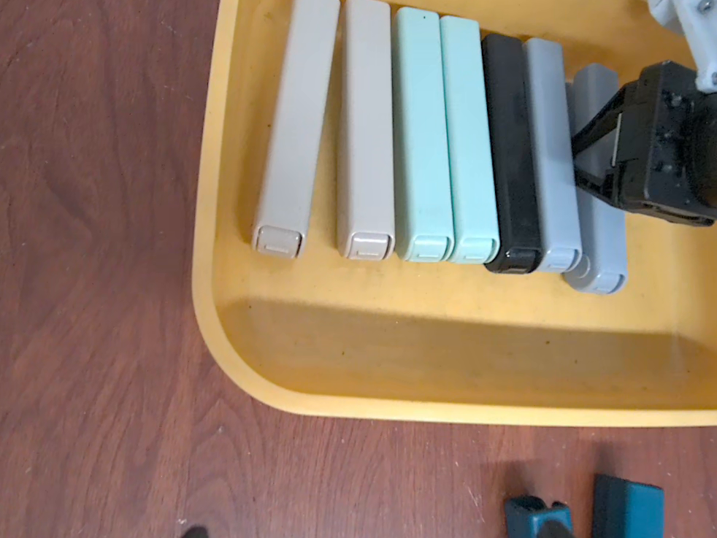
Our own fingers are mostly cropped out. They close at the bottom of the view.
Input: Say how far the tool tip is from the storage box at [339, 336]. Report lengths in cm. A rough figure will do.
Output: 18 cm.
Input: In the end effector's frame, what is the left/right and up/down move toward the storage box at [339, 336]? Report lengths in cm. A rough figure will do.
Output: Left: 2 cm, down: 8 cm.
